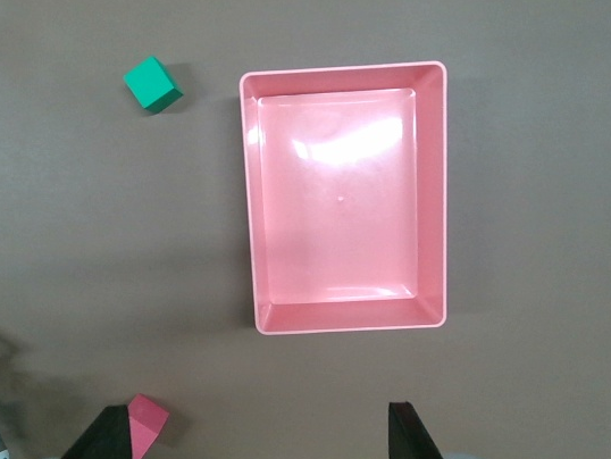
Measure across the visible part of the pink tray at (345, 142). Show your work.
Actual size ≈ 32.3 cm
Edge pixels: (342, 68), (354, 328)
Apparent size = √((354 - 342)² + (328 - 68)²) = 260 px
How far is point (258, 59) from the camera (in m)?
0.602
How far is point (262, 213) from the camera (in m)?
0.629
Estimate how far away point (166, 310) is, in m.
0.664
